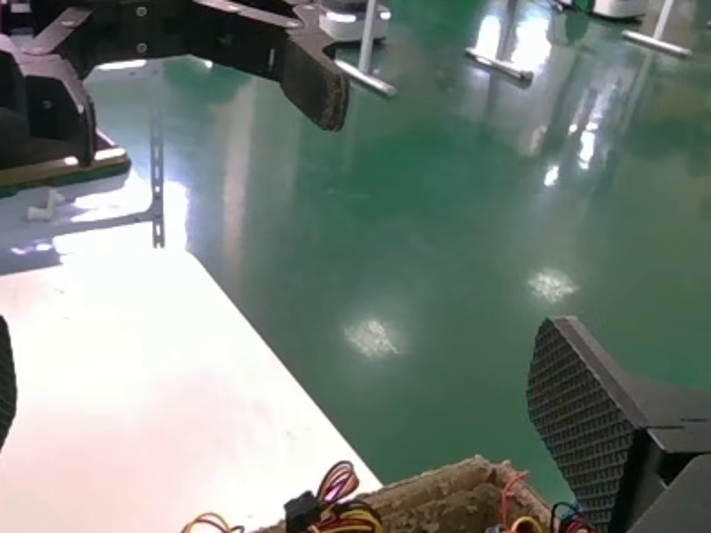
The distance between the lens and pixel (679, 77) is 389.0 centimetres.
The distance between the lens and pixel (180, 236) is 225.1 centimetres.
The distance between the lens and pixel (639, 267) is 241.3 centimetres.
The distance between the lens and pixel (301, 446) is 79.1 centimetres.
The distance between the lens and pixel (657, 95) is 364.5 centimetres.
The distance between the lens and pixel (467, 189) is 269.6 centimetres.
